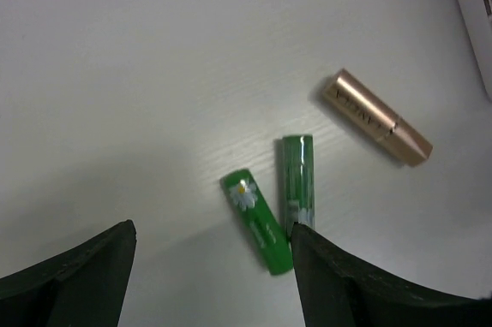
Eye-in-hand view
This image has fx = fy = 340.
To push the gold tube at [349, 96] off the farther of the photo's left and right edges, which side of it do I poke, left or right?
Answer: right
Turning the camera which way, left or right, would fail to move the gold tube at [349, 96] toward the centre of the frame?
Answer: left
